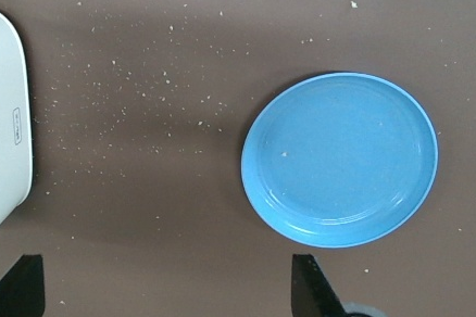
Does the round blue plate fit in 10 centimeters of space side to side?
no

